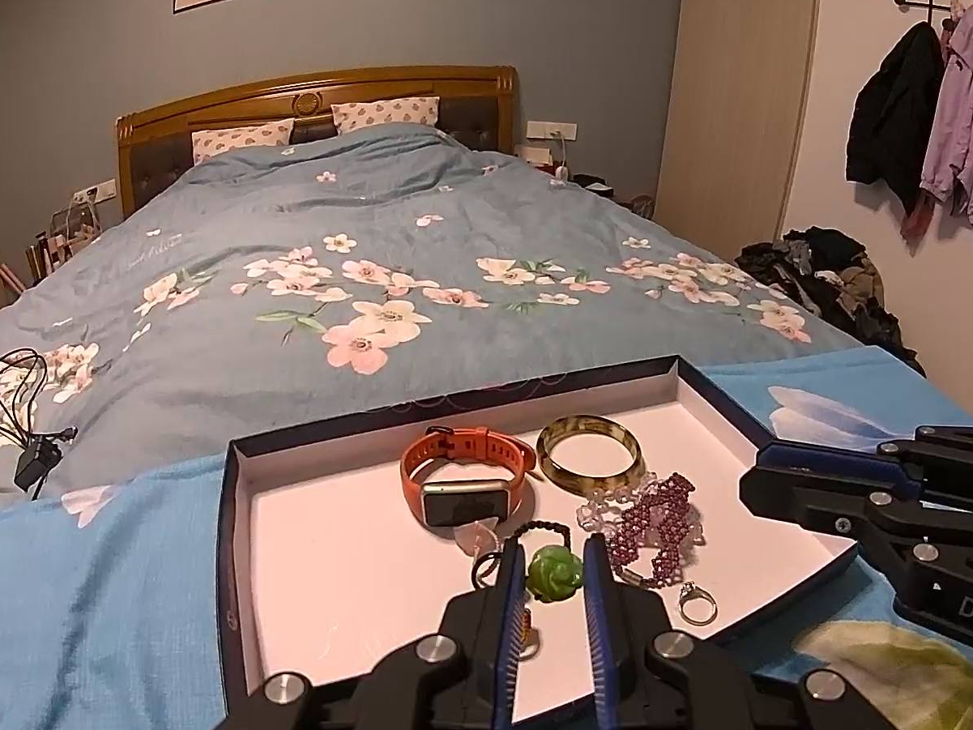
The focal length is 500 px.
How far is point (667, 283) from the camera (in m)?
0.81
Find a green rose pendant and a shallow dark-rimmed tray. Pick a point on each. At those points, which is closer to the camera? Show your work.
Green rose pendant: pixel (552, 574), depth ~ 12.1 cm
Shallow dark-rimmed tray: pixel (320, 550), depth ~ 22.3 cm
Depths: 12.1 < 22.3
Answer: green rose pendant
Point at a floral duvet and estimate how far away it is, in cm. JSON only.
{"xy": [352, 291], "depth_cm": 58.9}
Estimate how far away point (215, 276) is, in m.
0.58
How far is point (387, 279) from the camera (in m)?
0.70
